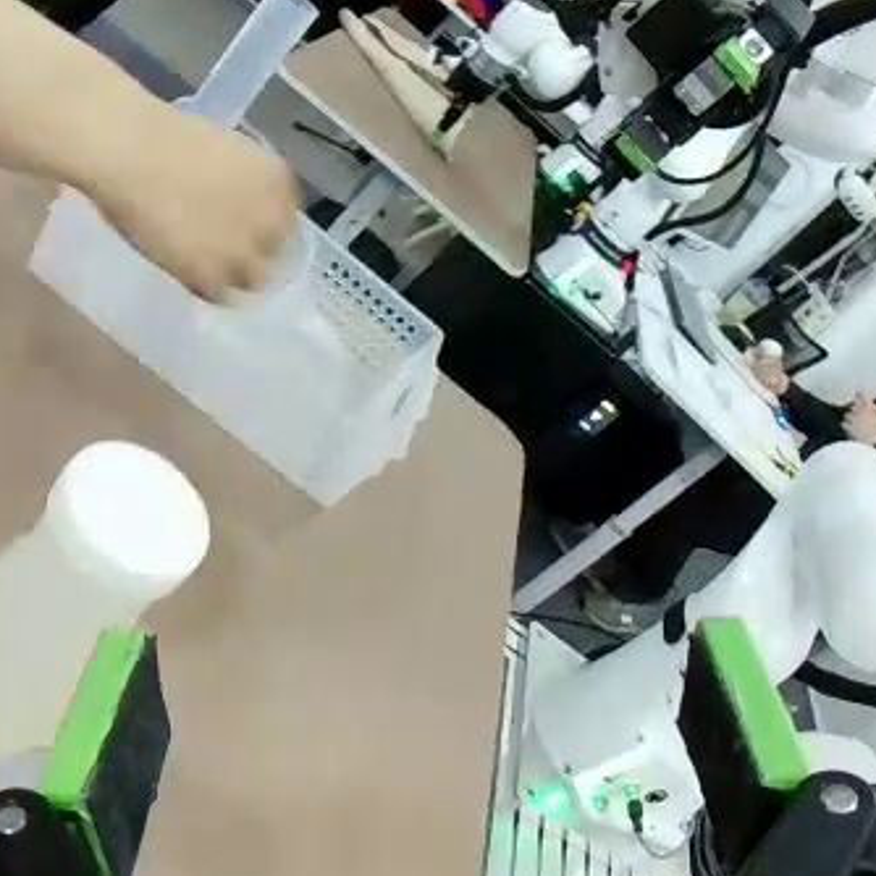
### To get the white round cap located at (132, 523) more centred, should the arm rotate the camera a bit right?
1) no
2) yes
1)

### To hide the white round cap located at (132, 523), which half of the photo should you cover, the left or right?
1) left
2) right
1)

